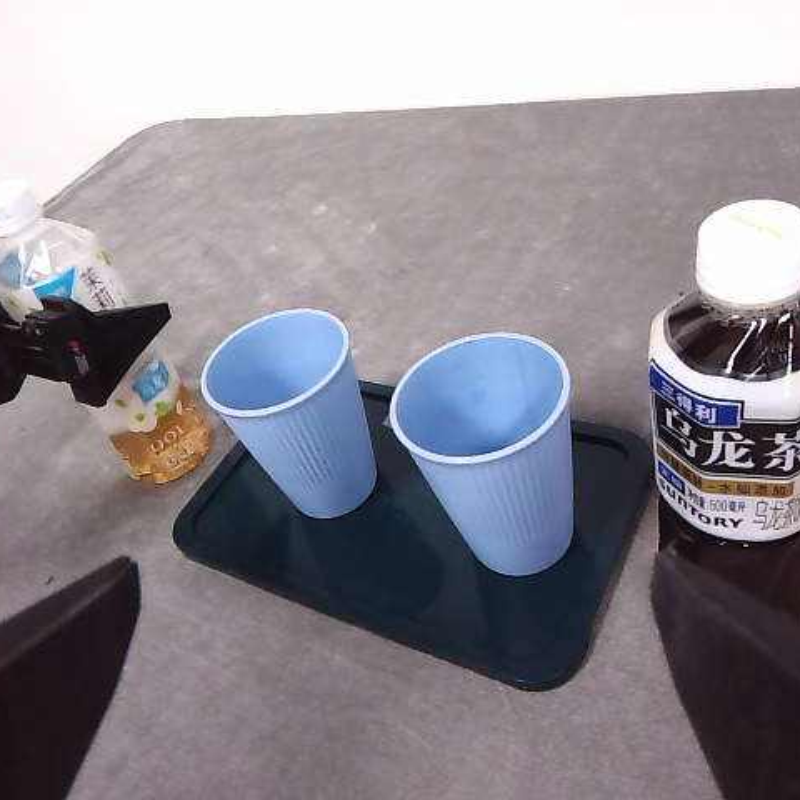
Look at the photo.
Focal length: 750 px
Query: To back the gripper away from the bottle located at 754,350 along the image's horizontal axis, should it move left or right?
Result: left
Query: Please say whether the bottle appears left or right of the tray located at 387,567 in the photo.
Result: right
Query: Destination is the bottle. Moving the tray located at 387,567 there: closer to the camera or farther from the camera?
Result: closer
